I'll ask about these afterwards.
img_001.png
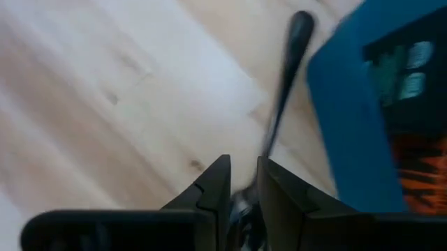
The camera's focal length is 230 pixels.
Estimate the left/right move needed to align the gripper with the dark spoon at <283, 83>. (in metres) right 0.03
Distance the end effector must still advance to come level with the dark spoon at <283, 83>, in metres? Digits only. 0.07
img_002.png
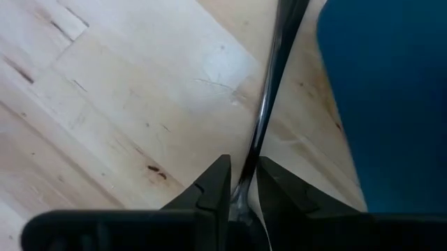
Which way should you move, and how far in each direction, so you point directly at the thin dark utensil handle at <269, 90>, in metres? right 0.01, up 0.03
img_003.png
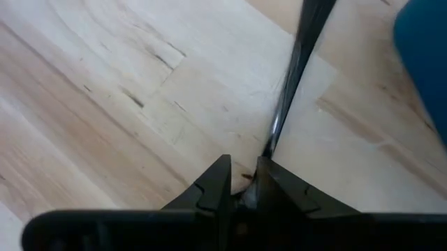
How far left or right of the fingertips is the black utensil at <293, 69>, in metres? right 0.03
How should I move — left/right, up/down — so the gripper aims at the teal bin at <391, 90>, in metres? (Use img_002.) right 0.08, up 0.03
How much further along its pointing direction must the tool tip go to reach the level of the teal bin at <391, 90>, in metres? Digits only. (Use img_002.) 0.02
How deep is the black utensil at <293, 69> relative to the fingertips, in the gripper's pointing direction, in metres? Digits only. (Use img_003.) 0.03
